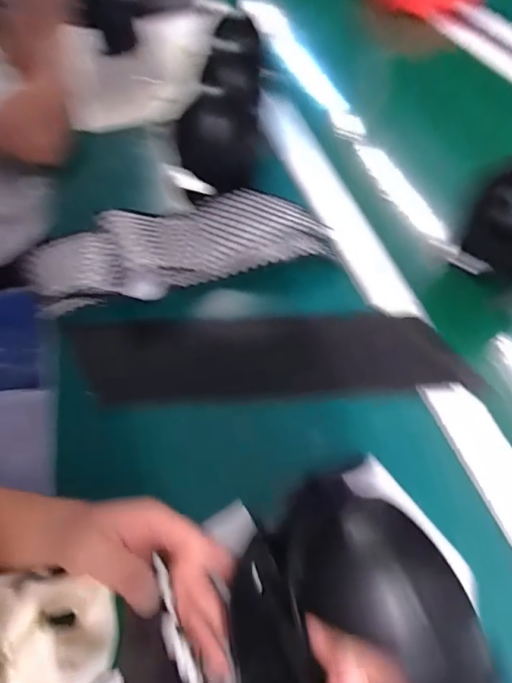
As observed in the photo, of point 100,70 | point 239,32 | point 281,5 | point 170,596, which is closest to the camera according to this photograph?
point 170,596

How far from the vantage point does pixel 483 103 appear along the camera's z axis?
125.8 cm

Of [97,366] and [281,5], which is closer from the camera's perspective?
[97,366]

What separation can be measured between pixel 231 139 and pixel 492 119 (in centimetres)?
110.8

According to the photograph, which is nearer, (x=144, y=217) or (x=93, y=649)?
(x=93, y=649)

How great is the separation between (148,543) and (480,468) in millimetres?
339

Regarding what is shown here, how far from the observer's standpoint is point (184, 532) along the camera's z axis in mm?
242

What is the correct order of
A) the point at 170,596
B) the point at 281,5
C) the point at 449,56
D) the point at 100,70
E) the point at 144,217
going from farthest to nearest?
the point at 281,5 > the point at 449,56 > the point at 100,70 > the point at 144,217 > the point at 170,596

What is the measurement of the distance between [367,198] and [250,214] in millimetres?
513

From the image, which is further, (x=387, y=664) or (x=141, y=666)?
(x=141, y=666)

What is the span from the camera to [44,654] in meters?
0.252

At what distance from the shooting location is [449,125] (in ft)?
4.605

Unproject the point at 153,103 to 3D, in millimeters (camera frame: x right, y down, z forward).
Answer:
(-183, -423, 781)

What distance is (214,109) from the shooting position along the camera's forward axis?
1.662 feet

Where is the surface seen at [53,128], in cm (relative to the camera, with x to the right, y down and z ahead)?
(-29.7, -31.3, 64.7)

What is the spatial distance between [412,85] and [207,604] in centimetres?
150.4

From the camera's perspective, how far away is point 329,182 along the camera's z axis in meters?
0.910

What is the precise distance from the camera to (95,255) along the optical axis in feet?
1.688

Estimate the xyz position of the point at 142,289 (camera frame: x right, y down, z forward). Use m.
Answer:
(-0.131, -0.060, 0.506)

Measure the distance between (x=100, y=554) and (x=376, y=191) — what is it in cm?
88.7

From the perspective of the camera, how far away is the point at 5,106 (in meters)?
0.607

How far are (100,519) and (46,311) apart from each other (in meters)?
0.311

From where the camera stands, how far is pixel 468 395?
0.429 m
